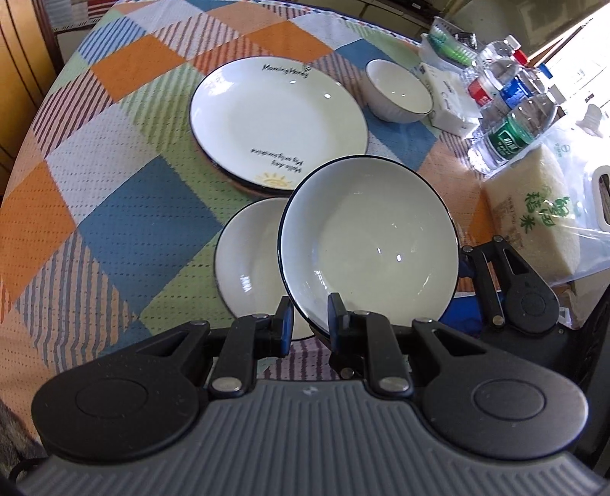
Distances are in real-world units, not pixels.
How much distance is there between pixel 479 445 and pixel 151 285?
0.271 meters

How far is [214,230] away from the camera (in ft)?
0.907

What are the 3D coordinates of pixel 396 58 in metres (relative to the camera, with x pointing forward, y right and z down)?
(0.512, 0.192, -0.386)

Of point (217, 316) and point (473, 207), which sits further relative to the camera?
point (473, 207)

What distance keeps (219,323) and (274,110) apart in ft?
0.815

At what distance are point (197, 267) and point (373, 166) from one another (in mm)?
187

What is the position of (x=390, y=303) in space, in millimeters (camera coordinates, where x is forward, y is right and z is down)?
(173, 52, 43)

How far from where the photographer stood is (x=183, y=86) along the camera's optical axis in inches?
12.78

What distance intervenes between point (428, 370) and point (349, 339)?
34mm

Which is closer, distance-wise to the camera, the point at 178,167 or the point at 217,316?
the point at 217,316

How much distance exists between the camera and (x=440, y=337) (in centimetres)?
8.4

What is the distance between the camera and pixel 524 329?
125 millimetres

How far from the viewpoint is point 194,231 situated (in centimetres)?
26.9

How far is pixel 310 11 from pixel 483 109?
423 mm

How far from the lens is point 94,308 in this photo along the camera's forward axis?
0.210 metres

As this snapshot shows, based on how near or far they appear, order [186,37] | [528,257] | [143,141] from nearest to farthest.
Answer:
[143,141]
[528,257]
[186,37]

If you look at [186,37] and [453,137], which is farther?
[453,137]

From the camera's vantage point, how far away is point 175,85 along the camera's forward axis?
321 mm

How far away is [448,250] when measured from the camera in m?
0.172

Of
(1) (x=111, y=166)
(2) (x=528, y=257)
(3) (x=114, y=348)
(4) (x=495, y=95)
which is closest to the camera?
(3) (x=114, y=348)

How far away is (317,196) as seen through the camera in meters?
0.167

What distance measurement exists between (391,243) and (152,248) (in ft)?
0.718

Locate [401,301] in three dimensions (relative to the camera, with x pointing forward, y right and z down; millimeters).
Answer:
(174, 60, 43)
